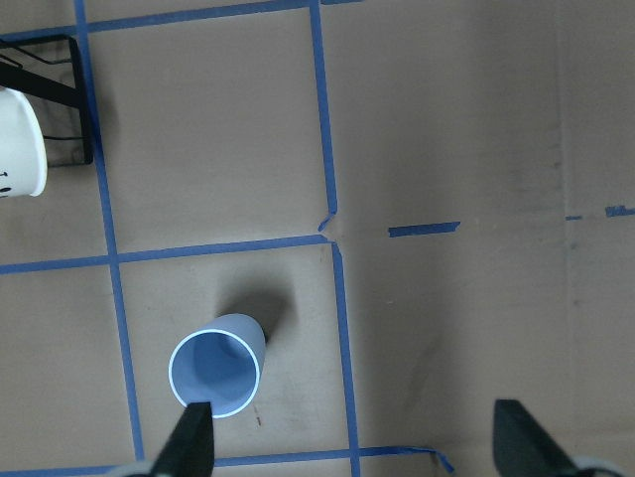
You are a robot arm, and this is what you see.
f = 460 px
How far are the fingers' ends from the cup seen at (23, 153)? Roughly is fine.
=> 14 in
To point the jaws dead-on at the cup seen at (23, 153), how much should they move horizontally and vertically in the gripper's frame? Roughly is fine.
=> 10 in left; 4 in up
